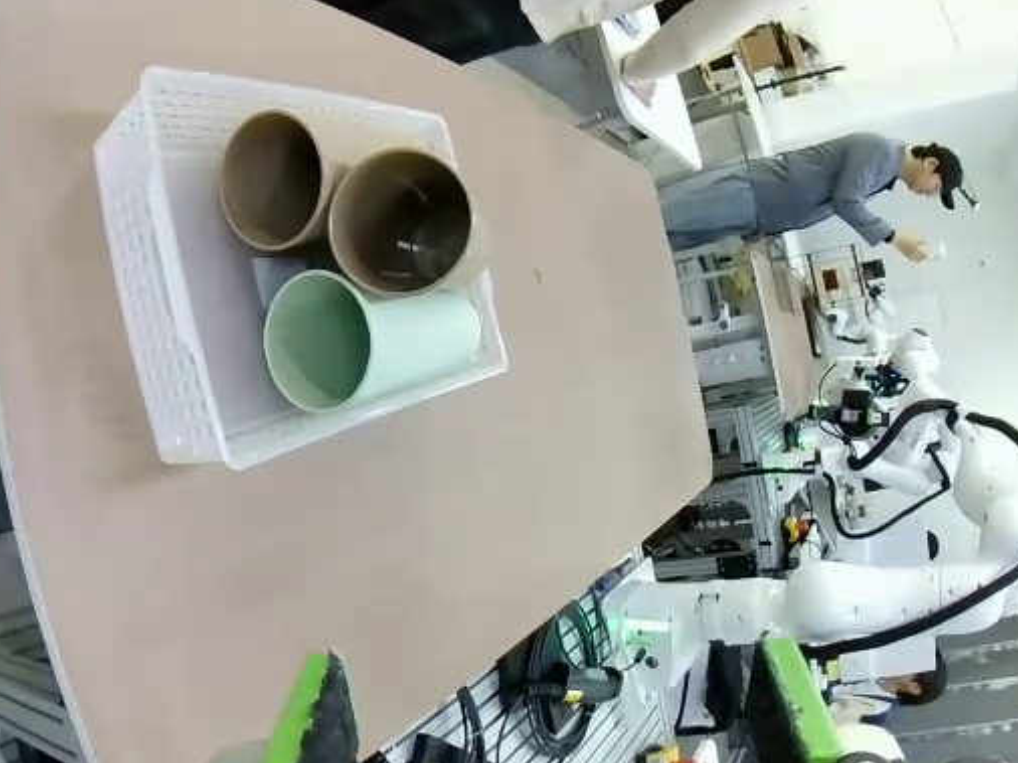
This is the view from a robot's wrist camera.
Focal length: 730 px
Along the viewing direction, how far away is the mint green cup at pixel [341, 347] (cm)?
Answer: 44.8cm
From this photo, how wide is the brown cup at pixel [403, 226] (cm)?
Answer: 8.3cm
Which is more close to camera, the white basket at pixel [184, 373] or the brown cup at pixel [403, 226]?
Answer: the white basket
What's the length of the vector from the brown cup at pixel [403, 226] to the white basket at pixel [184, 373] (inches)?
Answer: 6.6in
